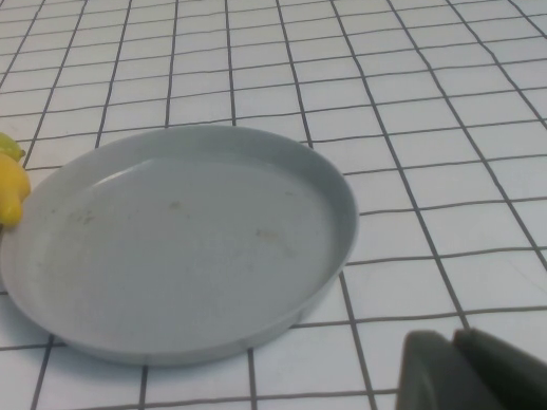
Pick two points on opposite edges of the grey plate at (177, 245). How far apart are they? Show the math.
Actual size ≈ 18.7 cm
Opposite edges: (2, 275), (357, 216)
Size in pixels = sqrt((357 - 2)^2 + (275 - 216)^2) = 360 px
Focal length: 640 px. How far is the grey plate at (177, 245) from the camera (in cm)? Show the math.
Depth = focal length * actual size / size in pixels = 640 * 18.7 / 360 = 33.2 cm
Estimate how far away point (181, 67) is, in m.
0.534
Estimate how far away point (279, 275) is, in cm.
32.7
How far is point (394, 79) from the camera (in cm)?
47.2
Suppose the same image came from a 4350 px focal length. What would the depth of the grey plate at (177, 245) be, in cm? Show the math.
Depth = focal length * actual size / size in pixels = 4350 * 18.7 / 360 = 226.0 cm
